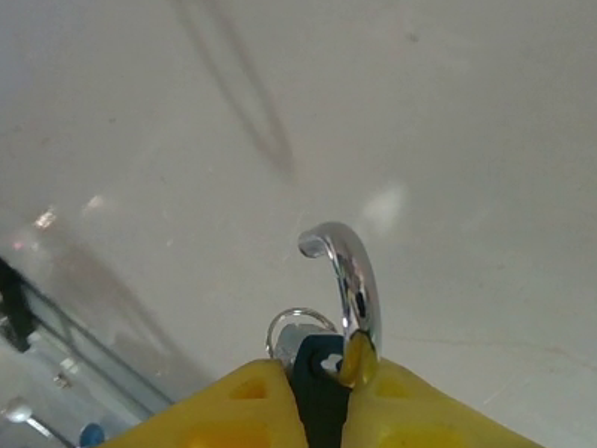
how much deeper in the frame is pixel (127,341) than the shackle at (354,274)
Give it in centimetres. Around 16 centimeters, I think.
how much deeper in the frame is pixel (172,332) than the padlock at (318,359)
Give it in centimetres. Around 12 centimeters, I think.
how much deeper in the frame is pixel (166,290) than pixel (444,238)
Give it in centimetres. Around 9 centimeters, I think.
how much deeper in the frame is pixel (172,202) than pixel (585,115)
Give it in centimetres. Around 8 centimeters, I think.
What is the distance between the camera and pixel (69,115), in centimetres? Looks like 17 centimeters.
